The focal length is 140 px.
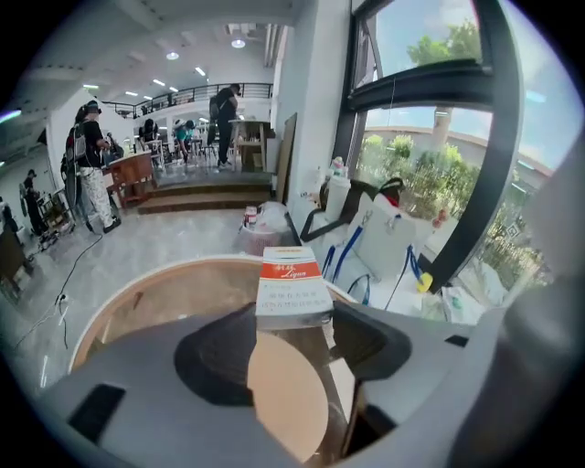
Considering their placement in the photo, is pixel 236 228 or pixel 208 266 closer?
pixel 208 266

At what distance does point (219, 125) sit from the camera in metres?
1.743

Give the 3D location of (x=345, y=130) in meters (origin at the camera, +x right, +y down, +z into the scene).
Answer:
(0.367, -0.739, 0.788)

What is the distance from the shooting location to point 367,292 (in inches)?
12.24

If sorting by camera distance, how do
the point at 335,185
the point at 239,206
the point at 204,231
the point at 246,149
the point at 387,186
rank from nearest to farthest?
the point at 387,186 → the point at 335,185 → the point at 204,231 → the point at 239,206 → the point at 246,149

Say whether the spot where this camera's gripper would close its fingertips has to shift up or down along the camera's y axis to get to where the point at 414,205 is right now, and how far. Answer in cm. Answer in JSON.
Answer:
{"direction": "up", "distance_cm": 20.2}

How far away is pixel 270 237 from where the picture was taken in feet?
2.530

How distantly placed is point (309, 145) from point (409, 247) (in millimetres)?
874

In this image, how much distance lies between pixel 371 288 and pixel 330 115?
1.032 metres

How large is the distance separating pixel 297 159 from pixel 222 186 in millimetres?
1190

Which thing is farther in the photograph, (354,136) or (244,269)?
(354,136)

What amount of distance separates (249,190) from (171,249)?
1.203m

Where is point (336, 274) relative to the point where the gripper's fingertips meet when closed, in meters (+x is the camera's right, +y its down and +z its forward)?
(0.141, 0.079, 0.342)

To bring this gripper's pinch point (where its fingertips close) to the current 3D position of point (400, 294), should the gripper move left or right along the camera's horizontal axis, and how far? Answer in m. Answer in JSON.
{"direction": "right", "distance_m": 0.293}

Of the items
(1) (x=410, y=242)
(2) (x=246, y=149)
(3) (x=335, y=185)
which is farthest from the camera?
(2) (x=246, y=149)

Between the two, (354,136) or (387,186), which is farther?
(354,136)

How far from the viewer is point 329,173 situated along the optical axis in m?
0.676

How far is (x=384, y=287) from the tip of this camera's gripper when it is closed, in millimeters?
331

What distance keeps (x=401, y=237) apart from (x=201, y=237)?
1281mm

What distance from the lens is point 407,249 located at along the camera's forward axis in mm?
269

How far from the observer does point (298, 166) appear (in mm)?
916

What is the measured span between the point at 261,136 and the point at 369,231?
205.5cm

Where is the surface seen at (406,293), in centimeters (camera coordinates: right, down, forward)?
(32.3, 16.5, 31.3)

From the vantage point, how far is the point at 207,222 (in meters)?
1.227

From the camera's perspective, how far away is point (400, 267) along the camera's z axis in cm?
28.3

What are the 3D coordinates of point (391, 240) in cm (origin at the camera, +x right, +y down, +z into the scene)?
(24.3, 1.2, 30.0)

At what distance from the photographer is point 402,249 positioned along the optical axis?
0.906 feet
